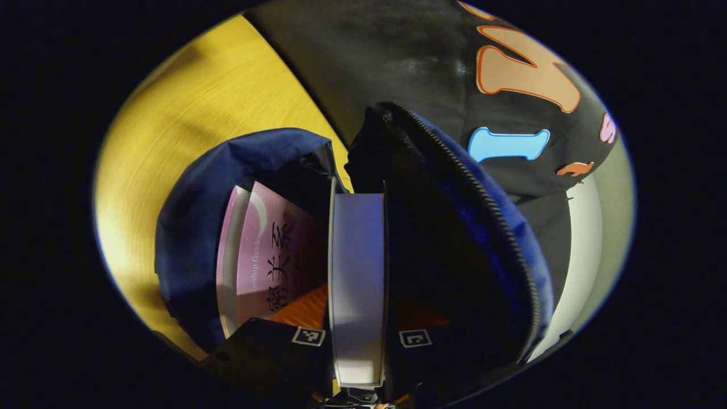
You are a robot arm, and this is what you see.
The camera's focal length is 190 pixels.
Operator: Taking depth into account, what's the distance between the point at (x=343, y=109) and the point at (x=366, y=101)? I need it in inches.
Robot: about 2.2 in
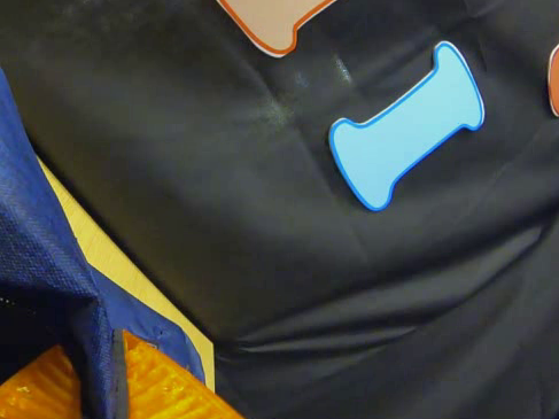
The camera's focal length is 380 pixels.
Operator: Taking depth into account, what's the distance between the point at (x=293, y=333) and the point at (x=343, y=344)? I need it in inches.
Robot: about 5.1 in
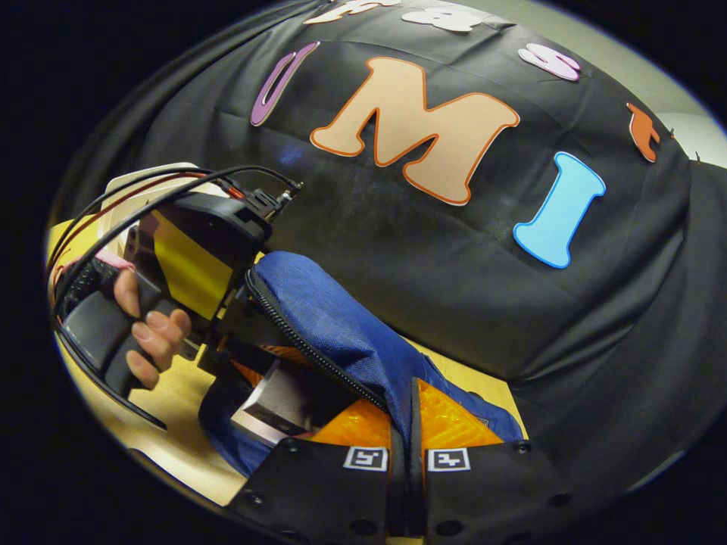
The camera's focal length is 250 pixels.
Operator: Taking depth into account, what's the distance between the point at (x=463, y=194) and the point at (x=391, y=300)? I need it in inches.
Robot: about 11.9 in
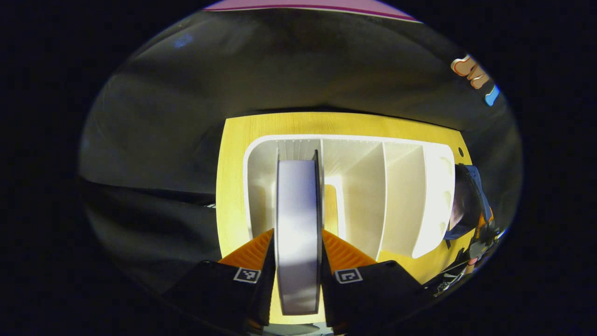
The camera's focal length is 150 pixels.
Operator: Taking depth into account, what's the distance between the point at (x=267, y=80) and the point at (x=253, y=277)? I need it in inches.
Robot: about 12.4 in
